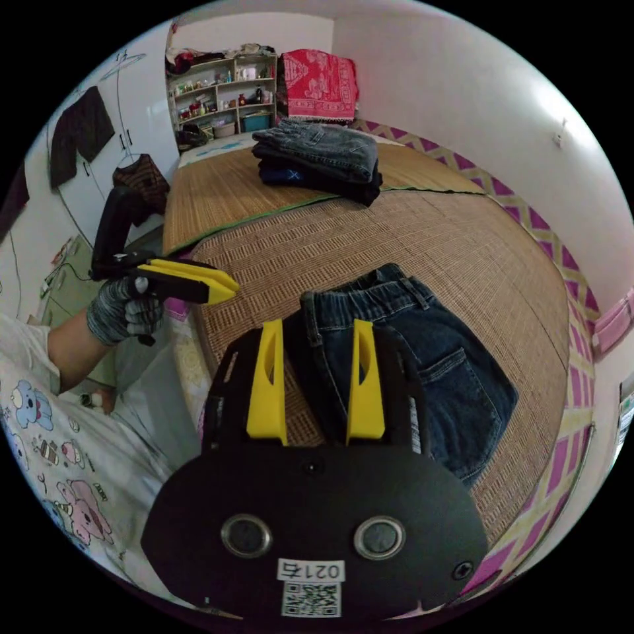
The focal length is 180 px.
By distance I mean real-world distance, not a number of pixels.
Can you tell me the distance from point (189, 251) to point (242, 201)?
0.22 meters

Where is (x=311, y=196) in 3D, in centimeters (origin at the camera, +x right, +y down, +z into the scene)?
(-2.3, -36.8, 47.4)

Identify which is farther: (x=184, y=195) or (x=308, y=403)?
(x=184, y=195)

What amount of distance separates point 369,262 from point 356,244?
0.06 m

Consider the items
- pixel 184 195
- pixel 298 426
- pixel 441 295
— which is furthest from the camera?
pixel 184 195

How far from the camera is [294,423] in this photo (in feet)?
0.75

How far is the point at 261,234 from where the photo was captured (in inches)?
15.19

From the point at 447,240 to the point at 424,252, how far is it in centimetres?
15.1

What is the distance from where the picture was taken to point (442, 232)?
47.1 cm

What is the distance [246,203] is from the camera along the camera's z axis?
1.464ft

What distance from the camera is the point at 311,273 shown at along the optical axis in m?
0.34

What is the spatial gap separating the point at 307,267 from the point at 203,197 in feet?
1.65

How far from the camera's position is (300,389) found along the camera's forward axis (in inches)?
9.86

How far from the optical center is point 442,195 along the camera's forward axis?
0.65 metres

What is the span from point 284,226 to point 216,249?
0.537 ft

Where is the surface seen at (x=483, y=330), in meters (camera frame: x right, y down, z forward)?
(0.364, 0.018, 0.318)

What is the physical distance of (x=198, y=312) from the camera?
0.29 meters

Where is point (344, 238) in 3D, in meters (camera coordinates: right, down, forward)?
(0.057, -0.190, 0.397)

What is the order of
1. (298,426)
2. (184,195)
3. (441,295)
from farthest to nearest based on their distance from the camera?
1. (184,195)
2. (441,295)
3. (298,426)

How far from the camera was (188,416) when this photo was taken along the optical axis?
224mm

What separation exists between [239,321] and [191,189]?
2.191 feet

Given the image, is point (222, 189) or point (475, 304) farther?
point (222, 189)
